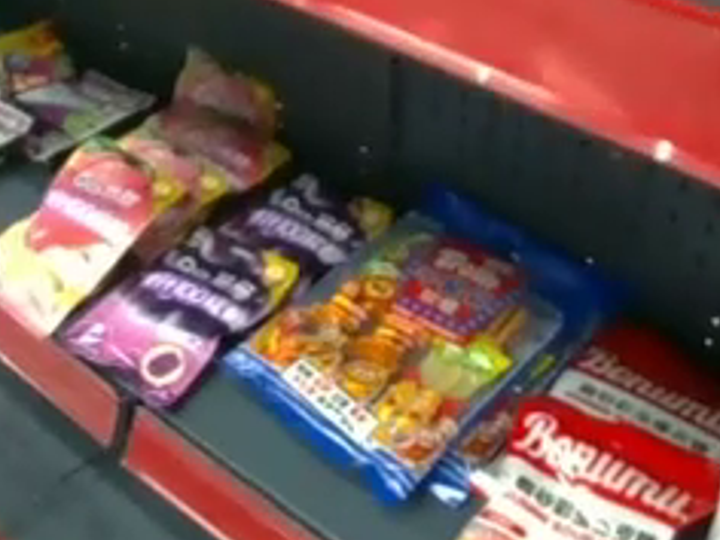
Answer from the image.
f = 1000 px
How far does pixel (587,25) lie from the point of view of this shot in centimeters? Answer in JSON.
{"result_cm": 28.1}
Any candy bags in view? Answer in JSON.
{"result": true}
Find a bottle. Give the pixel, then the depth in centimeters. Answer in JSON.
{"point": null, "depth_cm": null}
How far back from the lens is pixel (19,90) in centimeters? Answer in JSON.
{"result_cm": 96.4}
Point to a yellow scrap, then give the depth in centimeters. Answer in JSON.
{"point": null, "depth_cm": null}
